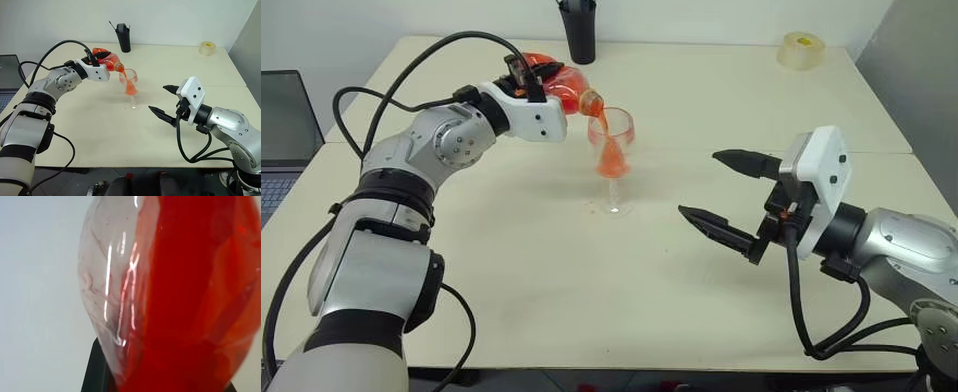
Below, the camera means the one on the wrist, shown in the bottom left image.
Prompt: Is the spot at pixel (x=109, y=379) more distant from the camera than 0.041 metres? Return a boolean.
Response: True

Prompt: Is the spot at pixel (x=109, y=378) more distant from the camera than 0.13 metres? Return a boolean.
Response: False

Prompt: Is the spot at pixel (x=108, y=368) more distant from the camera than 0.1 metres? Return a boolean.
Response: False

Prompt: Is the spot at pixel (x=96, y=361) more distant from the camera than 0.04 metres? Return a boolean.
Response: True

